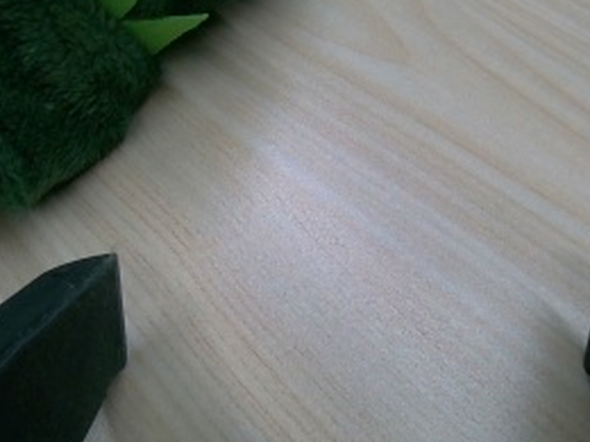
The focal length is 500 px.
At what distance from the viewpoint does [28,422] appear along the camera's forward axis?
0.06 m

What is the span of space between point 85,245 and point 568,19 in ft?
0.48

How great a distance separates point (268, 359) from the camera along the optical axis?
9.8cm

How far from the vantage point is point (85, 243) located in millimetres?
111

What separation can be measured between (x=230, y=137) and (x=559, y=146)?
3.24 inches

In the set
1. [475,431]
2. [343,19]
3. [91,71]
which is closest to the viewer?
[475,431]

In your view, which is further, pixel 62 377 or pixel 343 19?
pixel 343 19

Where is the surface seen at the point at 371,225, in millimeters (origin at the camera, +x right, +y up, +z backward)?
(17, -1, -112)

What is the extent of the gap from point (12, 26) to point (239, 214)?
0.189 ft

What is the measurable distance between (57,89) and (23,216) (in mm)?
31

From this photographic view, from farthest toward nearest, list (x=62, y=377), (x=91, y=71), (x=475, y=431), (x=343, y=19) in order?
(x=343, y=19) > (x=91, y=71) > (x=475, y=431) > (x=62, y=377)

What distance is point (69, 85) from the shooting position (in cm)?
10.8

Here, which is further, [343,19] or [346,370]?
[343,19]

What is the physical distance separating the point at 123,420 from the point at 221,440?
19 millimetres

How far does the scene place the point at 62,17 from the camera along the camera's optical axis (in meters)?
0.10

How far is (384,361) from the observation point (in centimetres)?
9.7

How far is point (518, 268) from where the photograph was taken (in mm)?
106

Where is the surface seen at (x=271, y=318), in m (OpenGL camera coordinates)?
(-0.005, -0.020, -0.102)

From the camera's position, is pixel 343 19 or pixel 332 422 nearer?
pixel 332 422

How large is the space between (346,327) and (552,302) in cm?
4.4

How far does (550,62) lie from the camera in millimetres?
136

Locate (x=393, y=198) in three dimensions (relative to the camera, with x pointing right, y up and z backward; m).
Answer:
(0.023, 0.005, -0.115)

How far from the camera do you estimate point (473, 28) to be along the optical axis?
14.3 cm
